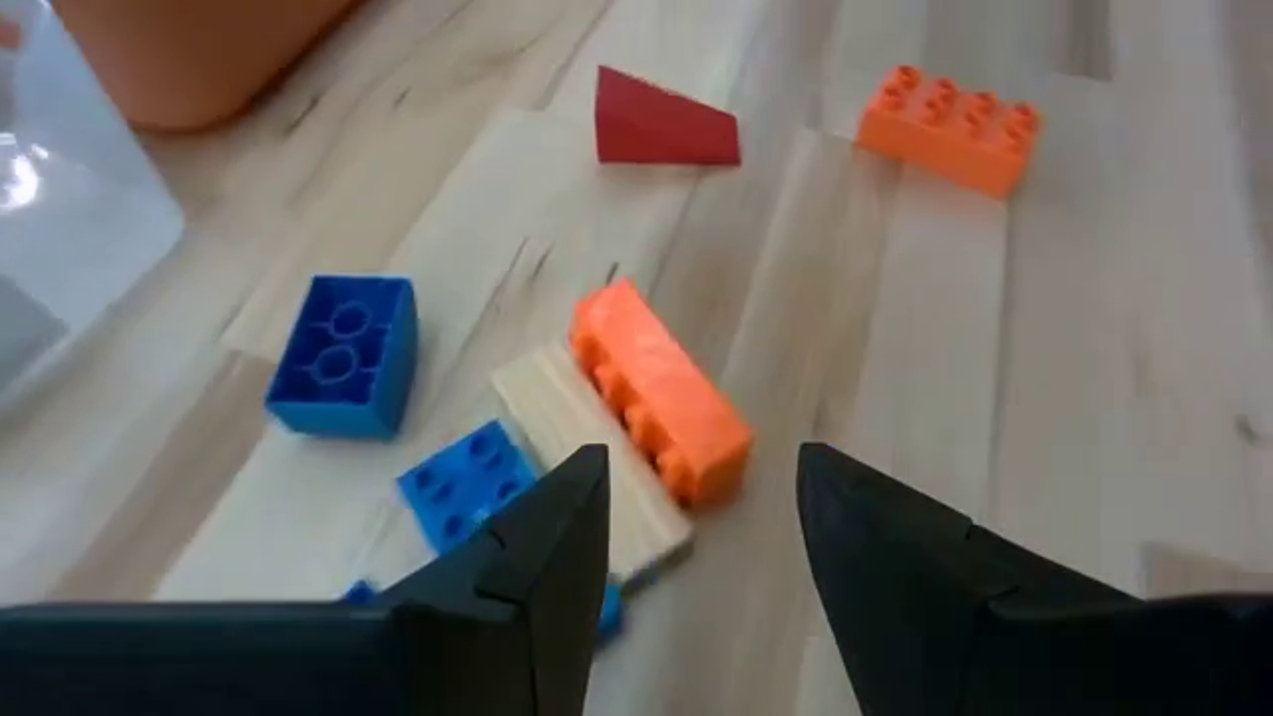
[request] For a person standing where the camera is and facing the same way, which hand, right or left, is nearer to the blue block at pixel (339,394)? Return JSON.
[reply] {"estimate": "left"}
[request] Seen from the camera, does reaching the red block at pixel (661,128) from its left put the hand between the blue block at pixel (339,394) and the red block at pixel (661,128)? Return JSON.
[reply] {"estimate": "yes"}
[request] A laser rangefinder at the camera fires one pulse that strikes both the orange studded block at pixel (687,428) and the red block at pixel (661,128). Does the reflection off the orange studded block at pixel (687,428) come back later? Return JSON.
[reply] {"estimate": "no"}
